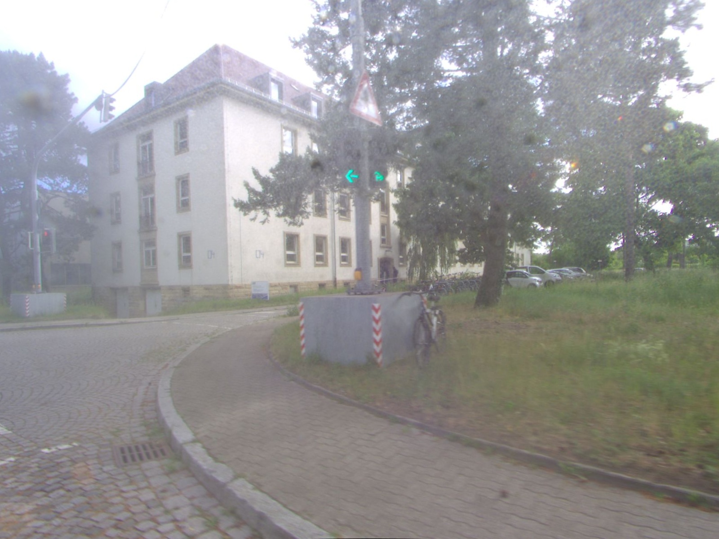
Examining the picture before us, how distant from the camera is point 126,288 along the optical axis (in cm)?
3310

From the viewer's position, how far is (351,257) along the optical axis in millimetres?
35198

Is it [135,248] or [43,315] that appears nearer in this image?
[43,315]

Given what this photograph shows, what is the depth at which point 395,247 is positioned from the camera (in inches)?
1607

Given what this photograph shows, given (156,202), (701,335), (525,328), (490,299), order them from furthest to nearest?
(156,202)
(490,299)
(525,328)
(701,335)

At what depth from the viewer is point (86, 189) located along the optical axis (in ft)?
127

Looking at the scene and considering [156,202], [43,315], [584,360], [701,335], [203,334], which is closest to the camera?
[584,360]

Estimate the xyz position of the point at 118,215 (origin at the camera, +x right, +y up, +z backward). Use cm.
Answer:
(-1815, 387, -3367)

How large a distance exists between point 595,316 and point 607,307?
3.54 ft

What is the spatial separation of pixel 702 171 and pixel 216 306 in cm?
4078

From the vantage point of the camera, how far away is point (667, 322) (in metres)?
9.80

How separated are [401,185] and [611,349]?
27.1 ft

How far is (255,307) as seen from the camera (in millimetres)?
22188

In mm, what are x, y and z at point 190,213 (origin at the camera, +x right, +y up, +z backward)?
(-10498, 3368, -27700)

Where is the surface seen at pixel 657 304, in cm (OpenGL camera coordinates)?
(817, -93, -1193)

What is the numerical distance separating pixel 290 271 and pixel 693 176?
115 feet

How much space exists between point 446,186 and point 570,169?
20.7 meters

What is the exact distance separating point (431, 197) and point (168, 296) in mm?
18016

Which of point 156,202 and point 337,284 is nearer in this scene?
point 156,202

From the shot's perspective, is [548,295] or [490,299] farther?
[548,295]

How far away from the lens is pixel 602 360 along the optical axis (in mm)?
5593

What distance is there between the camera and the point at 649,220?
39394 millimetres

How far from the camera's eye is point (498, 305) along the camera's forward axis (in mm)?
12667
